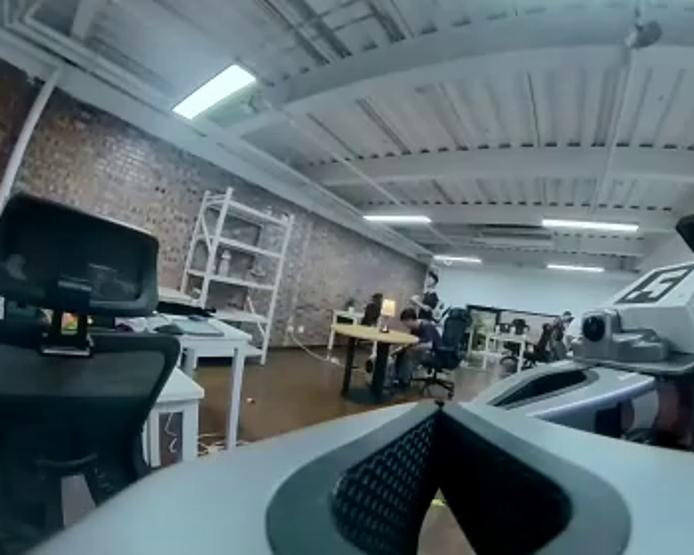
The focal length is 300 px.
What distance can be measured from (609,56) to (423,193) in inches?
147.04

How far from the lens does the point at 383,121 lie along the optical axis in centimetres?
298.0

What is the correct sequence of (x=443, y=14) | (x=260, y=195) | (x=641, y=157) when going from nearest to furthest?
1. (x=443, y=14)
2. (x=641, y=157)
3. (x=260, y=195)

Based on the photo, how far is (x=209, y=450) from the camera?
1.741 meters

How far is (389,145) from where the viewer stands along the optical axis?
11.338 feet

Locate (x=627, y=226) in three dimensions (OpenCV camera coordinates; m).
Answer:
(3.245, -0.592, 2.481)

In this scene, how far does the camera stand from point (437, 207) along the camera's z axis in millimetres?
4900

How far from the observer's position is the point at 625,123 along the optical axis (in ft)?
5.476

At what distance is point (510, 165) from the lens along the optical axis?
2.708 meters

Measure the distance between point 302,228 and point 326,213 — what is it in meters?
0.502

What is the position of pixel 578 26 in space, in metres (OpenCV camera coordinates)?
(1.182, -1.435, 1.011)

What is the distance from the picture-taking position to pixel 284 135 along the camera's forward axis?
383.9 centimetres

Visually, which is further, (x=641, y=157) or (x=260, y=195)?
(x=260, y=195)

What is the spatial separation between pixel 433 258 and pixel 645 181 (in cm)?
336.8

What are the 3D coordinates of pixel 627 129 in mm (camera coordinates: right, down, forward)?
(2422, -1361, 1720)

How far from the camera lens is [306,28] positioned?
1.935m

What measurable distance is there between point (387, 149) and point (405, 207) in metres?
1.661

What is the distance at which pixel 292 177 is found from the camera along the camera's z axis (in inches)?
176.02

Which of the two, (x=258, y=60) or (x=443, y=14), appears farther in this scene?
(x=258, y=60)

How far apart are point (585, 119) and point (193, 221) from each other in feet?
14.393

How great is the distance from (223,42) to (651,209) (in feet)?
18.098

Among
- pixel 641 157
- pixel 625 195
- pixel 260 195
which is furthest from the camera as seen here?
pixel 260 195

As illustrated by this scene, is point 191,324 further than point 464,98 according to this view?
No
